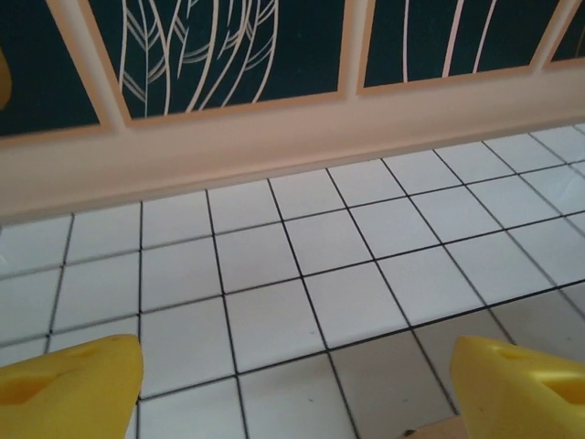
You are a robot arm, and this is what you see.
Query: How much distance lies between the spot at [90, 271] and the spot at [136, 299], point to point? (Unit: metres) Round it. Leave out the unit.
Result: 0.08
Query: How far off is the spot at [570, 105] from whoever took this picture? (Unit: metres) Round it. Leave out the unit.
Result: 0.71
Query: What distance separates the spot at [90, 98] from the camera? (Unit: metres) Round it. Leave out the unit.
Result: 0.47
Query: Which of these is closer to the viewer: the spot at [136, 299] or the spot at [460, 155]?
Result: spot at [136, 299]
Query: Looking at this photo, what's the depth of the spot at [33, 189]? (Unit: metres) Round it. Leave out the unit.
Result: 0.54
Query: the depth at the spot at [548, 237]? (Unit: metres) Round it. Leave out the unit.
Result: 0.50
Query: Can you tell how far the spot at [90, 271] is from the camera? (Unit: metres) Round it. Leave out the unit.
Result: 0.47
Query: How far from the spot at [460, 155] is the spot at [570, 105]? (Unit: metres) Round it. Leave out the unit.
Result: 0.29
